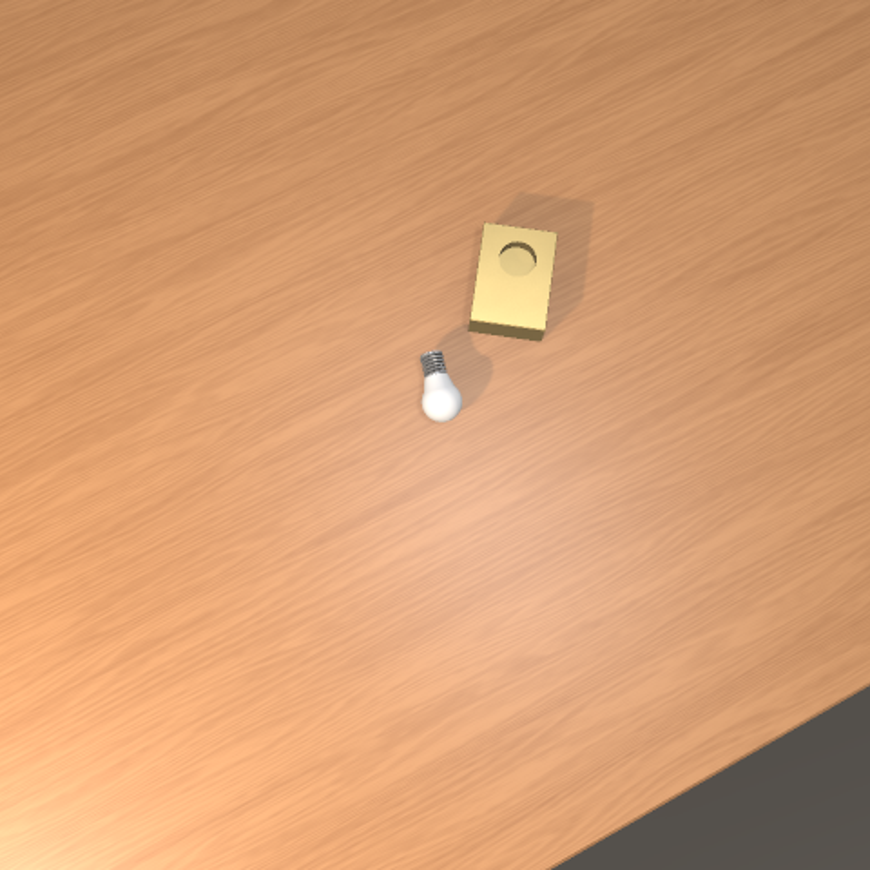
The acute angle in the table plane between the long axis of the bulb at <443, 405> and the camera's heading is 16 deg.
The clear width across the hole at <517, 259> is 2 cm.
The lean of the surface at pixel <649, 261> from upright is 90 deg.
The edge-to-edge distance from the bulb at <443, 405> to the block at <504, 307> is 2 cm.
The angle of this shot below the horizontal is 78 deg.
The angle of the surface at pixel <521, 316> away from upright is 88 deg.
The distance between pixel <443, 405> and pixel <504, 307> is 7 cm.
